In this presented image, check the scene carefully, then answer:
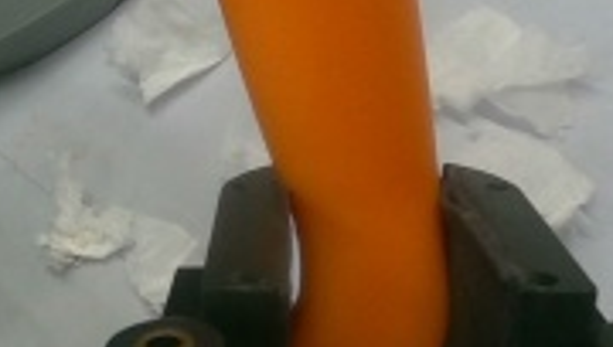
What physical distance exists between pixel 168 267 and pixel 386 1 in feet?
0.715

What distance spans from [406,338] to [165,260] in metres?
0.208

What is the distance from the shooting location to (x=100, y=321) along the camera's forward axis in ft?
0.951

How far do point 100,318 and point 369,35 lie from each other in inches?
9.19

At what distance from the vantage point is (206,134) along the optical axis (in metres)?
0.325

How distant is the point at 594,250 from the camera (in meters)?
0.231

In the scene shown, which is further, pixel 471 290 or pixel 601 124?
pixel 601 124

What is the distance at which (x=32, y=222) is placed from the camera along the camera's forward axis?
1.103ft

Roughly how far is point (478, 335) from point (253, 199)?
33 mm

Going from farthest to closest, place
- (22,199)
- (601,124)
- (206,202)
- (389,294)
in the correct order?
1. (22,199)
2. (206,202)
3. (601,124)
4. (389,294)

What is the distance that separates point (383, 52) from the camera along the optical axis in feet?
0.290

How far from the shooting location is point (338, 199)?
0.092 metres

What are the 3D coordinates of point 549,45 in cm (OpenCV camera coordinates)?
(8.9, -4.7, 27.3)

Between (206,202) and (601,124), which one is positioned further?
(206,202)

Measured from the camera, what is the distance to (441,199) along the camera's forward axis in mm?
102

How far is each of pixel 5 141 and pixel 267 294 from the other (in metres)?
0.339

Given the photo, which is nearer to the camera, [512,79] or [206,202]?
[512,79]

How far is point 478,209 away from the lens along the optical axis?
95 mm

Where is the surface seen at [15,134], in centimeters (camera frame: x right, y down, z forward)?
(-14.9, -2.0, 37.7)

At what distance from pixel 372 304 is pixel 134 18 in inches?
13.00

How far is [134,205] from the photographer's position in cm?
31.8

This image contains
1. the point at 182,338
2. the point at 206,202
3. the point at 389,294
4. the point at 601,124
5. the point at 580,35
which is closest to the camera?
the point at 182,338

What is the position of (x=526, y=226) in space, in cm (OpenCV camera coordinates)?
(2.7, 0.6, 9.0)
